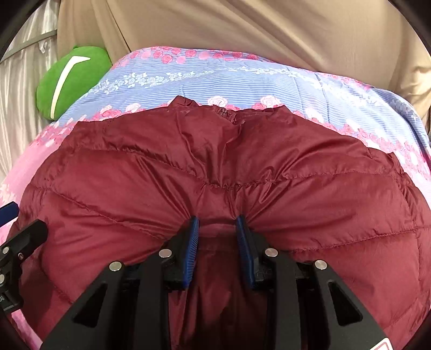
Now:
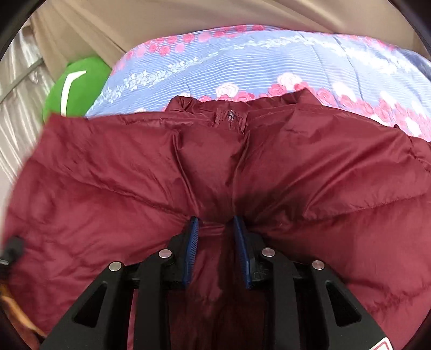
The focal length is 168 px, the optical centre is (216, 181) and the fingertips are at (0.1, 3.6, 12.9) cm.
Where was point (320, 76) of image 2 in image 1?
[296, 102]
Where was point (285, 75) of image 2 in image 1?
[268, 97]
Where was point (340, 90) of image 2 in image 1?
[311, 114]
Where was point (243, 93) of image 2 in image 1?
[231, 105]
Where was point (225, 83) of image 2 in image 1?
[216, 96]
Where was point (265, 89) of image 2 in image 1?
[249, 105]
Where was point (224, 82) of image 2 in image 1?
[216, 95]
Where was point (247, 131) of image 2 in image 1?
[237, 121]
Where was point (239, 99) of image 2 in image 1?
[228, 108]
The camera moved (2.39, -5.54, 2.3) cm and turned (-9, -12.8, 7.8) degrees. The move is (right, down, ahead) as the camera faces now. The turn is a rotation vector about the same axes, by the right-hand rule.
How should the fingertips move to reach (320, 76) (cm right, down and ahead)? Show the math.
Match in image 1: (296, 102)
Lens distortion: too large to triangulate
Depth: about 18.8 cm
Right of the camera: about 16.5 cm
Down from the camera: about -16.8 cm
From the fingertips = (right, down, depth) - fingertips = (16.5, -16.8, 18.8) - (0.1, 3.6, 12.9) = (16.4, -20.4, 5.9) cm
Is that point where the fingertips would close? no
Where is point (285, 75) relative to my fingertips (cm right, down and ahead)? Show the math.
Match in image 1: (268, 97)
Lens distortion: too large to triangulate
Depth: about 21.0 cm
Right of the camera: about 11.0 cm
Down from the camera: about -16.9 cm
From the fingertips = (right, down, depth) - fingertips = (11.0, -16.9, 21.0) - (0.1, 3.6, 12.9) = (10.9, -20.5, 8.1) cm
Is that point where the fingertips would close? no
